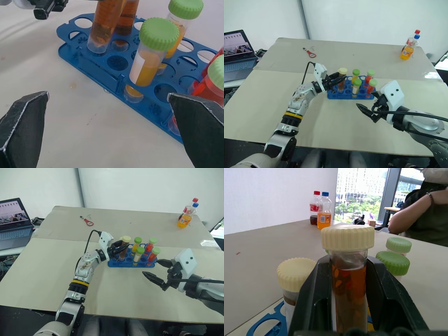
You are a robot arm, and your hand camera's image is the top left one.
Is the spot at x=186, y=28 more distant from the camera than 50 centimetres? no
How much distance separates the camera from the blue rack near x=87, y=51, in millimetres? approx. 248 millimetres
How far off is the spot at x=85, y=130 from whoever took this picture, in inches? approx. 9.0 inches
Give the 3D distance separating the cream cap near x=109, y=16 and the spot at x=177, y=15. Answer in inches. approx. 2.9 inches
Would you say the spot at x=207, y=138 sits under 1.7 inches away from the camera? no
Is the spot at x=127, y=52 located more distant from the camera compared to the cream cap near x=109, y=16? yes
